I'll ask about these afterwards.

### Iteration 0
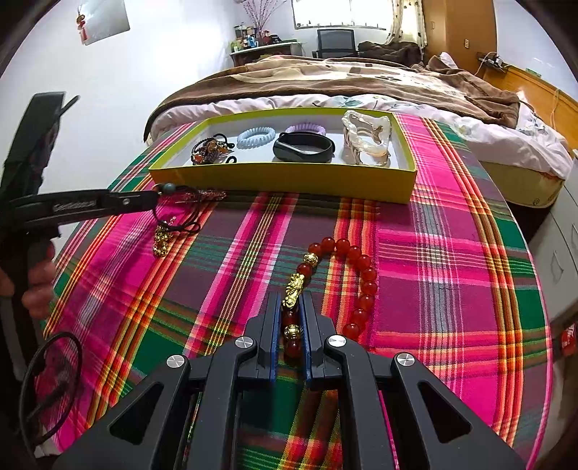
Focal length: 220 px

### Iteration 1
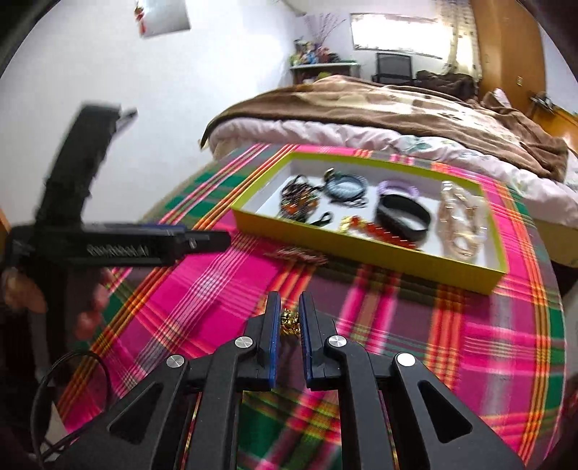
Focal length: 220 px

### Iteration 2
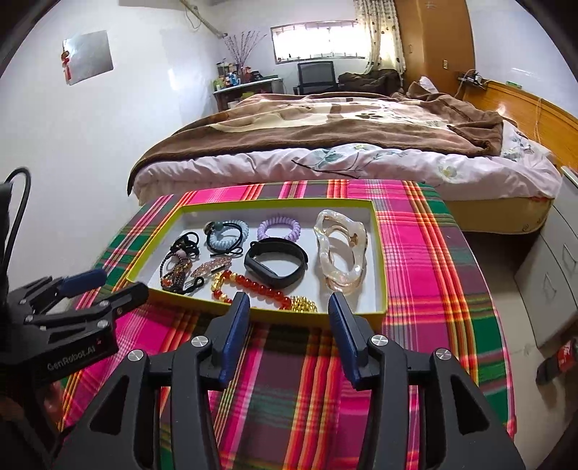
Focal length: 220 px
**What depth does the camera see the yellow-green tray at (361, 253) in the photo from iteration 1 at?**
18.3 cm

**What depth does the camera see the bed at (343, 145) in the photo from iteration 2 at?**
61.9 cm

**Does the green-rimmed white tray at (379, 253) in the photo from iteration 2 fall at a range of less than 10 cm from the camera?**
Nope

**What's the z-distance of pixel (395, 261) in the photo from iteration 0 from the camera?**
13.7 cm

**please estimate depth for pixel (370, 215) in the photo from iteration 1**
23.3 cm

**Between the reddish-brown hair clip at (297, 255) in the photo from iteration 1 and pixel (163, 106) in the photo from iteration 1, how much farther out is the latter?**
83.8 cm

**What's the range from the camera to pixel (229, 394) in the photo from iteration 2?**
14.6 cm

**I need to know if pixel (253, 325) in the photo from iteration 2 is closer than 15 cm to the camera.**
Nope

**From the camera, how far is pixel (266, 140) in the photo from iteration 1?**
70.9 cm

